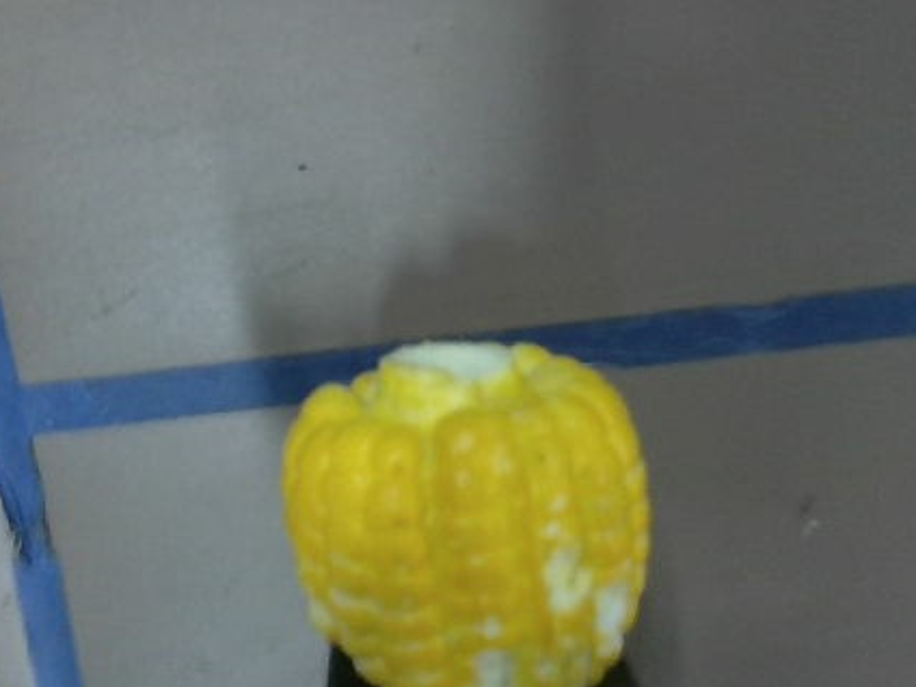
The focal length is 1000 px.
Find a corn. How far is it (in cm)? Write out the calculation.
Position in the image: (467, 500)
Edge pixels: (305, 586), (642, 586)
Size in the image = 642 - 305 = 337 px
Actual size ~ 4.7 cm
Depth = focal length * actual size / size in the image = 1000 * 4.7 / 337 = 13.9 cm
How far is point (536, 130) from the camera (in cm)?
17.9
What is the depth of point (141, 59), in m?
0.179
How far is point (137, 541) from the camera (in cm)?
20.1
